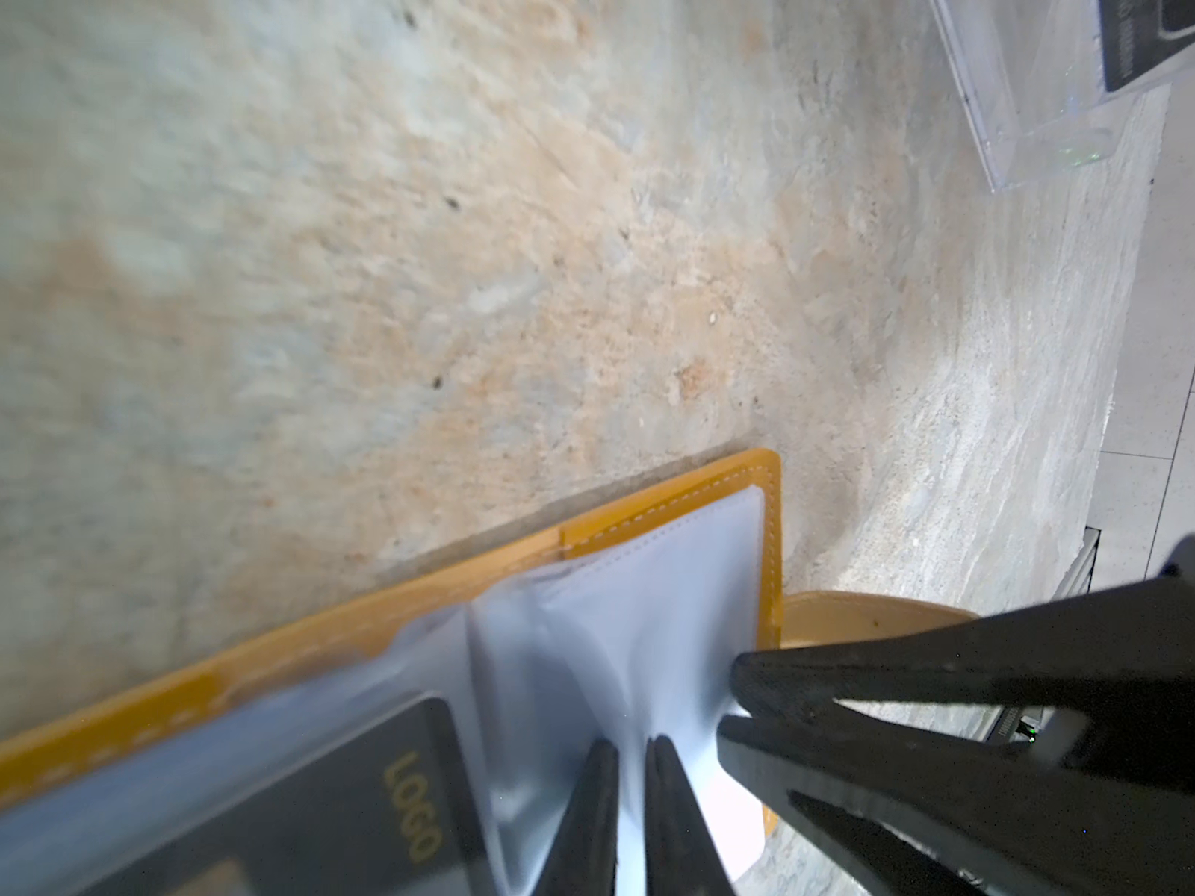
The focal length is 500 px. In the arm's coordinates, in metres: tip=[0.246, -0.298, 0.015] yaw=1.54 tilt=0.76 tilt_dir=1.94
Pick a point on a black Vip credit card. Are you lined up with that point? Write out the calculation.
Black Vip credit card: pixel (313, 850)
Spot straight below the gripper: (624, 745)
Gap right in the picture ~ -0.050 m
Gap up in the picture ~ 0.012 m, ignoring height (the point only appears below the landing spot because of the viewpoint)
Picture right, in the arm's axes = (cos(yaw), sin(yaw)) = (cos(1.54), sin(1.54)) = (0.031, 1.000)
Picture up, in the arm's axes = (-sin(yaw), cos(yaw)) = (-1.000, 0.031)
Move = gap right * picture right + gap up * picture up = -0.050 * (0.031, 1.000) + 0.012 * (-1.000, 0.031) = (-0.014, -0.050) m
New position = tip + move = (0.246, -0.298) + (-0.014, -0.050) = (0.232, -0.348) m
Length of the move = sqrt((-0.014)**2 + (-0.050)**2) = 0.052 m
Lined up (within 0.02 m)? 0.052 >= 0.02, so no
